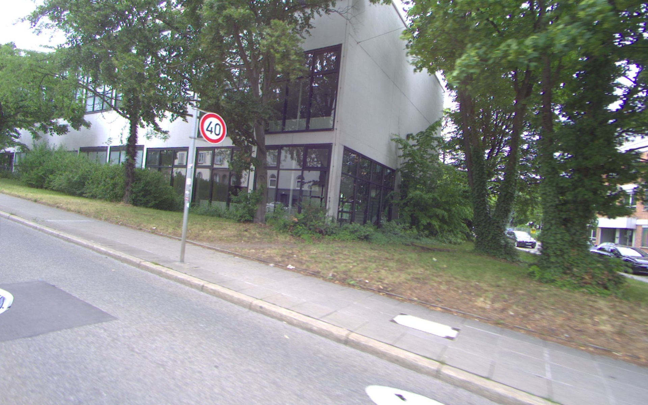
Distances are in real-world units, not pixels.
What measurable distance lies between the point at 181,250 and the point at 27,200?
11978 mm

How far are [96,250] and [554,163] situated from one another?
10.2 meters

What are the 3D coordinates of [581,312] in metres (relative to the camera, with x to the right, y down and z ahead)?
(4.11, 1.56, 5.34)

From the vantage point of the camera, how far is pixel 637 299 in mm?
7270

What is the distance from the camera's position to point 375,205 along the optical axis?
65.7 ft

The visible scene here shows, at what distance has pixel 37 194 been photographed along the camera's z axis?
16490mm

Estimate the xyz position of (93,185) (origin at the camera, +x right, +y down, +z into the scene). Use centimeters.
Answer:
(-1220, -133, 1752)

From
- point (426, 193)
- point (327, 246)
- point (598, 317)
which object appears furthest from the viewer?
point (426, 193)

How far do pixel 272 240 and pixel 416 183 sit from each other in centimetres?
1147

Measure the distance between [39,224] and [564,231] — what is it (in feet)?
43.4

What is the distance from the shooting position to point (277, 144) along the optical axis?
50.5ft

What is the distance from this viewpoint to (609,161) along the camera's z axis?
22.2 ft

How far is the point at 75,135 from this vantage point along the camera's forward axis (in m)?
26.3

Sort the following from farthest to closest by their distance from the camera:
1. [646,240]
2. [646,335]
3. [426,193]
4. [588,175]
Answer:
[646,240], [426,193], [588,175], [646,335]

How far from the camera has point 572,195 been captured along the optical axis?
7228 mm

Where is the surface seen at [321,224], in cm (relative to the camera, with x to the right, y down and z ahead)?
(-14, 41, 1117)

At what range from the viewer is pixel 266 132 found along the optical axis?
51.6ft

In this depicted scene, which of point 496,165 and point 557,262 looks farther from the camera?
point 496,165

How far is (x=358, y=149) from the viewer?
598 inches

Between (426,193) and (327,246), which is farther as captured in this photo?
(426,193)

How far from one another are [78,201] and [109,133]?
10645 millimetres

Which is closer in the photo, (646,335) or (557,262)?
(646,335)

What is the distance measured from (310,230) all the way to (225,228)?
279 cm
